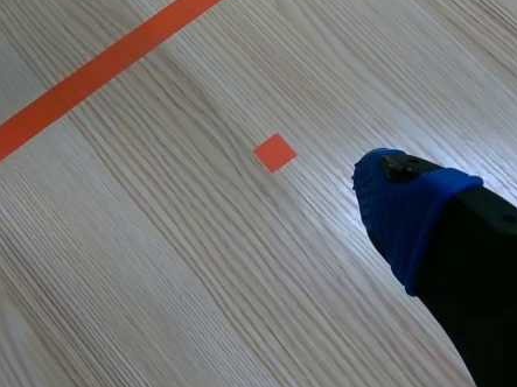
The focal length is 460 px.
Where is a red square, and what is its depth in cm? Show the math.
Pixel: (276, 154)
Edges: (265, 141), (283, 165)
Span in pixels = sqrt((283 - 265)**2 + (165 - 141)**2) = 30 px
Physical span ~ 1.9 cm
Distance = focal length * physical span / span in pixels = 460 * 1.9 / 30 = 29.1 cm
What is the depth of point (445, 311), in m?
0.084
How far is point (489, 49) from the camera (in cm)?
30.6
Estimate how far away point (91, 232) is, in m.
0.271
